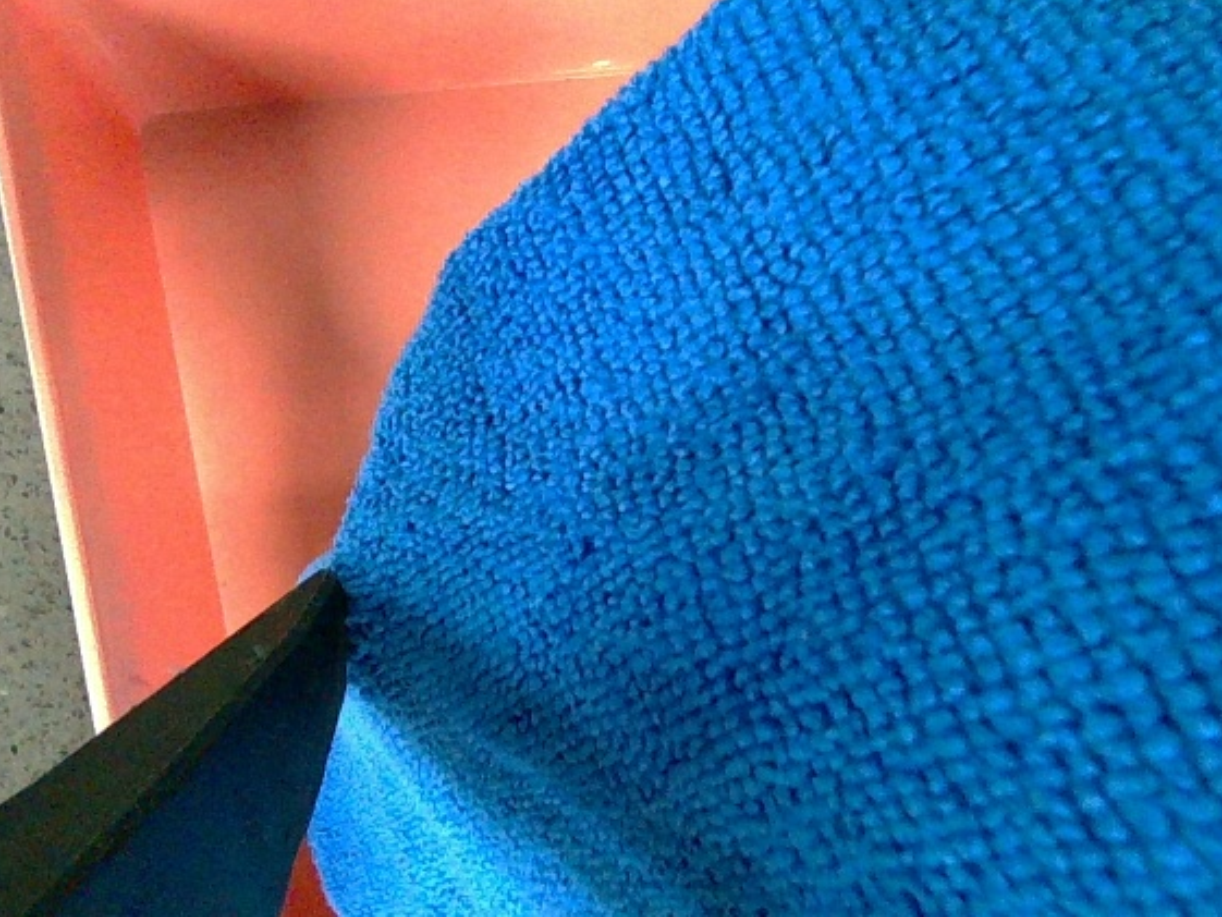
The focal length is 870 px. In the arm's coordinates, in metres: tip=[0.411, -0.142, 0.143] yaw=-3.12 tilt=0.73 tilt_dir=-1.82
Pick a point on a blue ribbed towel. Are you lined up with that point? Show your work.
Blue ribbed towel: at (859, 419)
Where the gripper would land if lowered vertically: (689, 599)
Error right in the picture ≈ -0.001 m
Error up in the picture ≈ 0.015 m
Picture right, in the arm's axes = (cos(yaw), sin(yaw)) = (cos(-3.12), sin(-3.12)) = (-1.000, -0.022)
Picture up, in the arm's axes = (-sin(yaw), cos(yaw)) = (0.022, -1.000)
Move = error right × picture right + error up × picture up = -0.001 × (-1.000, -0.022) + 0.015 × (0.022, -1.000) = (0.001, -0.015) m
New position = tip + move = (0.411, -0.142) + (0.001, -0.015) = (0.412, -0.157) m
Distance to move = √(0.001² + (-0.015)²) = 0.015 m
Lined up (within 0.02 m)? 0.015 < 0.02, so yes
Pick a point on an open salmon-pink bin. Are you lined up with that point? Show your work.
Open salmon-pink bin: at (210, 286)
Where the gripper would land if lowered vertically: (689, 599)
Error right in the picture ≈ -0.102 m
Error up in the picture ≈ 0.093 m
Picture right, in the arm's axes = (cos(yaw), sin(yaw)) = (cos(-3.12), sin(-3.12)) = (-1.000, -0.022)
Picture up, in the arm's axes = (-sin(yaw), cos(yaw)) = (0.022, -1.000)
Move = error right × picture right + error up × picture up = -0.102 × (-1.000, -0.022) + 0.093 × (0.022, -1.000) = (0.104, -0.091) m
New position = tip + move = (0.411, -0.142) + (0.104, -0.091) = (0.515, -0.233) m
Distance to move = √(0.104² + (-0.091)²) = 0.138 m
Lined up (within 0.02 m)? 0.138 ≥ 0.02, so no
